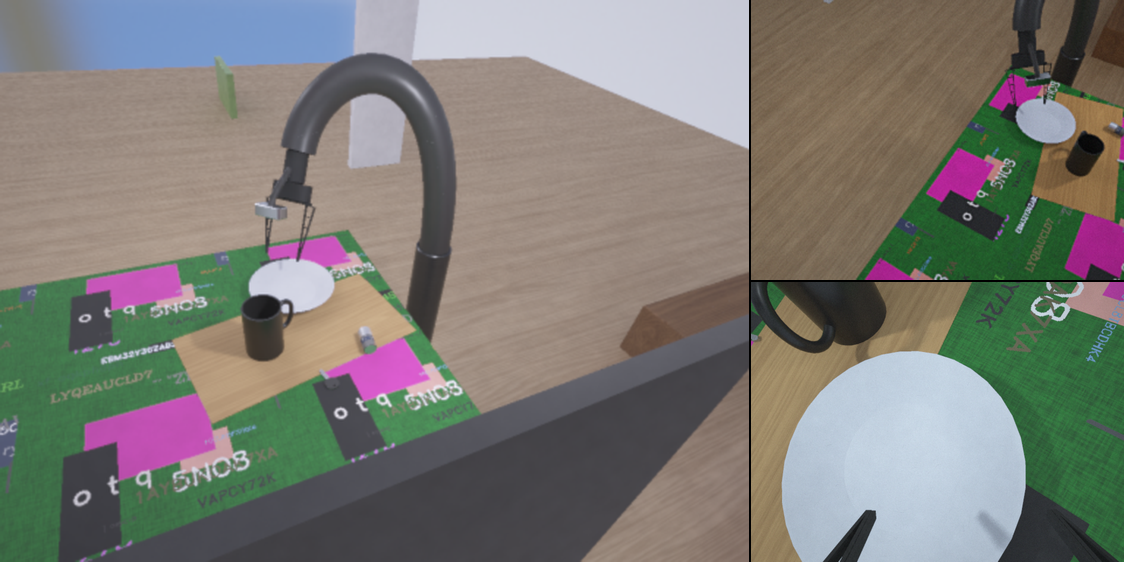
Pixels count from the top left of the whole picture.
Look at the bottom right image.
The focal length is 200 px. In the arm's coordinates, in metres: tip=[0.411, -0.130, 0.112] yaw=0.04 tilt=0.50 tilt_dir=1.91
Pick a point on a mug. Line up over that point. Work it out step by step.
Mug: pixel (827, 310)
Going straight down, the gripper lands at: (964, 500)
Gap right in the picture ≈ -0.104 m
Gap up in the picture ≈ 0.148 m
Picture right, in the arm's axes = (cos(yaw), sin(yaw)) = (cos(0.04), sin(0.04)) = (0.999, 0.040)
Picture up, in the arm's axes = (-sin(yaw), cos(yaw)) = (-0.040, 0.999)
Move = gap right × picture right + gap up × picture up = -0.104 × (0.999, 0.040) + 0.148 × (-0.040, 0.999) = (-0.110, 0.144) m
Goal = tip + move = (0.411, -0.130) + (-0.110, 0.144) = (0.301, 0.014) m
Length of the move = √((-0.110)² + 0.144²) = 0.181 m
Already lined up (within 0.02 m)? 0.181 ≥ 0.02, so no
